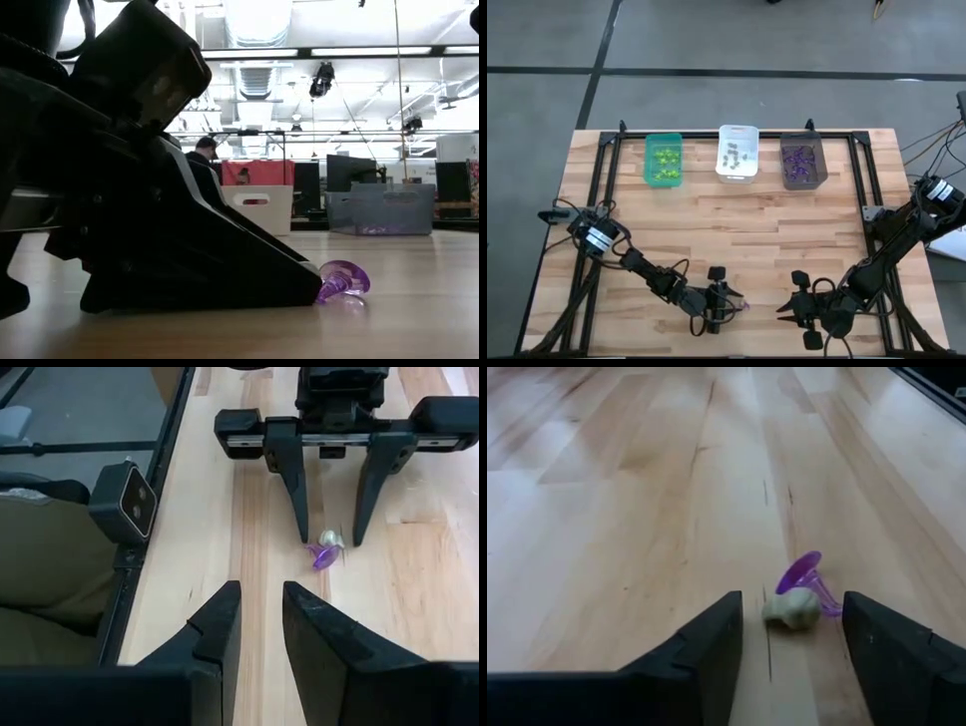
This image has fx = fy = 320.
Q: Determine how far the end effector tips are from the tiny purple plastic funnel-shaped trinket at (804, 579). Use meters.
A: 0.010 metres
